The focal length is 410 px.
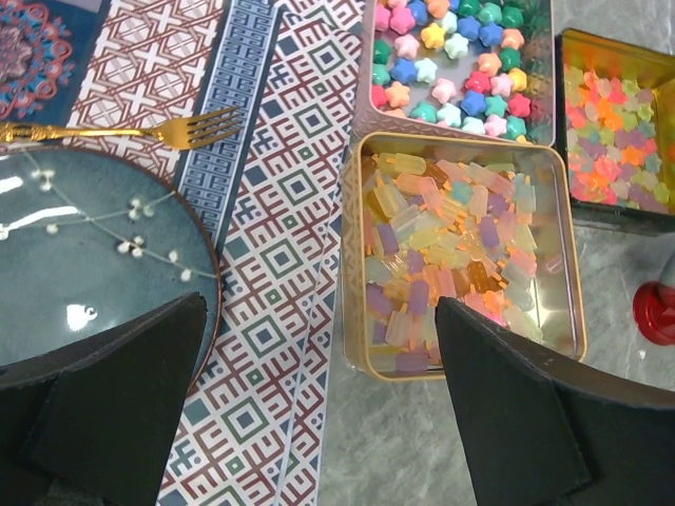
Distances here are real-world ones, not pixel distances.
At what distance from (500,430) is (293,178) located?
282 millimetres

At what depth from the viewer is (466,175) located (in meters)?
0.364

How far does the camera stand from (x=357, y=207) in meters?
0.304

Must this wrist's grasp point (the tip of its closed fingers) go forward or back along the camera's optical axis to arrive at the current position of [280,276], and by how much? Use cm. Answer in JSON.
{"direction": "forward", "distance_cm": 17.8}

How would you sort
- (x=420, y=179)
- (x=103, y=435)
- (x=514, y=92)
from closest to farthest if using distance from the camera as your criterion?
(x=103, y=435), (x=420, y=179), (x=514, y=92)

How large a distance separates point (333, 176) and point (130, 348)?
0.272m

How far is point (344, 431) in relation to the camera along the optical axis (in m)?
0.322

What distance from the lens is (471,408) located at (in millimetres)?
110

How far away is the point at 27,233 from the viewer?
283 millimetres

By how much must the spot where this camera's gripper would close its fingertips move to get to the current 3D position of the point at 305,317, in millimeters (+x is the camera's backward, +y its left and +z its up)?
(-177, 18, -31)

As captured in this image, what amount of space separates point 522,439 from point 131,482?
8.9 cm

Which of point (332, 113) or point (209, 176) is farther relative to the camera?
point (332, 113)

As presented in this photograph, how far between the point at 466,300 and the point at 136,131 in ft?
0.981

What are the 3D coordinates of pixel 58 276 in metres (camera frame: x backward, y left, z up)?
(-0.285, 0.193, -0.015)

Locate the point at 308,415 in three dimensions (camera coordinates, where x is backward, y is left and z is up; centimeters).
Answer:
(-31.4, 2.1, -12.2)

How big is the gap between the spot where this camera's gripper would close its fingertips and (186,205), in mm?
183

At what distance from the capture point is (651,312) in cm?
39.6

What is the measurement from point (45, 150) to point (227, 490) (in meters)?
0.269

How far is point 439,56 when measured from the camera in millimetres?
396

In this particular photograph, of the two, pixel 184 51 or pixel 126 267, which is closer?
pixel 126 267

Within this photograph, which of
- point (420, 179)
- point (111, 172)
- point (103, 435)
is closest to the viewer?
point (103, 435)

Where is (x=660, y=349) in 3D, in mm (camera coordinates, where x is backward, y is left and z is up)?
(-406, -323, -94)

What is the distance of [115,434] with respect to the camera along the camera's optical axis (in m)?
0.091

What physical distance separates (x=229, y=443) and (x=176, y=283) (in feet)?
0.399

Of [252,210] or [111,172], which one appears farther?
[252,210]

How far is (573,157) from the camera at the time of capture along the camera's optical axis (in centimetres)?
40.1

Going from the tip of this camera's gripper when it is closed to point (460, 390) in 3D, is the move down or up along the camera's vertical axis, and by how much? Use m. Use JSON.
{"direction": "down", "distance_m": 0.022}
